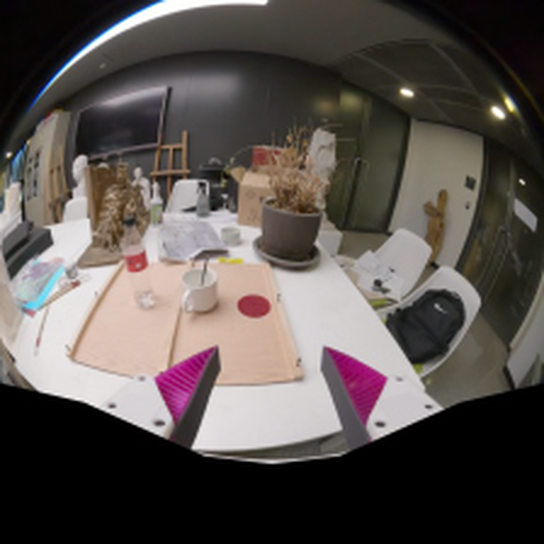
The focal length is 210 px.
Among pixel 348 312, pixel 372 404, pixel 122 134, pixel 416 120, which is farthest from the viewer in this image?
pixel 416 120

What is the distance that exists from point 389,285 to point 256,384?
1.179 meters

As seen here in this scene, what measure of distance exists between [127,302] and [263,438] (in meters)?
0.493

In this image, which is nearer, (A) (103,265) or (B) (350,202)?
(A) (103,265)

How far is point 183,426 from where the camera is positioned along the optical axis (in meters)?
0.067

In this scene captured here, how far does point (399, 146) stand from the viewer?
2806 millimetres

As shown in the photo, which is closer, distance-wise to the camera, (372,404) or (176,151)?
(372,404)

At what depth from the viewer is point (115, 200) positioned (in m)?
0.684

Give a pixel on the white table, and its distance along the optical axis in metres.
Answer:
[292,329], 0.515 metres

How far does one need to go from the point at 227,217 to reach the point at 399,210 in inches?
142.80

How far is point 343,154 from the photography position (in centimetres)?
267.0

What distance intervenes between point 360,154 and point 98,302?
3.486 m

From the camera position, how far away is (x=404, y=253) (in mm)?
1286

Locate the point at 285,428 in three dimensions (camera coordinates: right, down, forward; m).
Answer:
(0.021, 0.277, 0.295)

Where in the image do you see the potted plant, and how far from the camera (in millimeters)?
(292, 205), 718 millimeters

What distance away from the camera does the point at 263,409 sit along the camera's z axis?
326 millimetres

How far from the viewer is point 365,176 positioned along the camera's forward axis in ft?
9.882

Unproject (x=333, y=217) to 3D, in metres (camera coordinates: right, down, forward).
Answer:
(0.973, -0.859, 3.246)

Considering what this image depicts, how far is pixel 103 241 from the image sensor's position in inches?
25.16

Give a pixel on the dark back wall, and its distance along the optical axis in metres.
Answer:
[231,103], 1.946 metres
